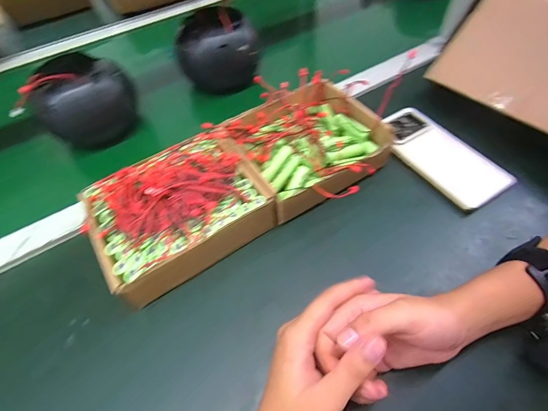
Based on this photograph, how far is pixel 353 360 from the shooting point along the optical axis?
19.1 cm

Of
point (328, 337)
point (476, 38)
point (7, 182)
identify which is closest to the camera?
point (328, 337)

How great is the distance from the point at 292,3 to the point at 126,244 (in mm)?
787

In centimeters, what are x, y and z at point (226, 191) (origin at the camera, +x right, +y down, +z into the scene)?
(-4.7, -1.4, 31.6)

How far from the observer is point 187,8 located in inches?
29.69

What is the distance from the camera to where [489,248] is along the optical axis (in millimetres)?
331

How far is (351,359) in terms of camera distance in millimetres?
192

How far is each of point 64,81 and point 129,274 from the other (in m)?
0.285

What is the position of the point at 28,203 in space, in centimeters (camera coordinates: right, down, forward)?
(-55.7, -0.4, 71.8)

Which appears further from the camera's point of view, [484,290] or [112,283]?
[112,283]

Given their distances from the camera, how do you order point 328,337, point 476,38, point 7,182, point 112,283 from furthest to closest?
1. point 7,182
2. point 476,38
3. point 112,283
4. point 328,337

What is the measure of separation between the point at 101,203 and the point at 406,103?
0.415 meters

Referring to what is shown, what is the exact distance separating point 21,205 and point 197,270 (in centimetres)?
60.3

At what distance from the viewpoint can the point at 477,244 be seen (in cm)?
33.3

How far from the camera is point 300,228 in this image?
1.190 ft

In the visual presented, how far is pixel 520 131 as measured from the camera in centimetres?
37.3

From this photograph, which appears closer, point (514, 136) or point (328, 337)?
point (328, 337)

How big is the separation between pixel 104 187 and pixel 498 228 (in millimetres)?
425

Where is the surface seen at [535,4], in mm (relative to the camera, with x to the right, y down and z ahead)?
(317, -244, 385)

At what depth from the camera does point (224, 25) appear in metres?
0.478

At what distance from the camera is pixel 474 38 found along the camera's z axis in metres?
0.413

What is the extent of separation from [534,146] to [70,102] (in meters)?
0.564
